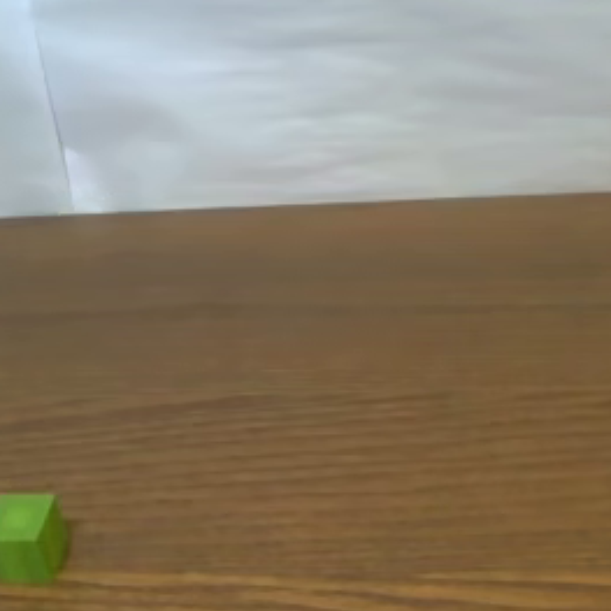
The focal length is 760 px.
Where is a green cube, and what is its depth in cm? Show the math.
Position in the image: (19, 535)
Opposite edges: (23, 493), (23, 581)
Size in pixels = 581 - 493 = 88 px
Physical size ≈ 3.6 cm
Depth = focal length * physical size / size in pixels = 760 * 3.6 / 88 = 31.1 cm
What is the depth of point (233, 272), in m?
0.543
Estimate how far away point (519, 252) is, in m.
0.537
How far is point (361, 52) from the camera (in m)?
0.564
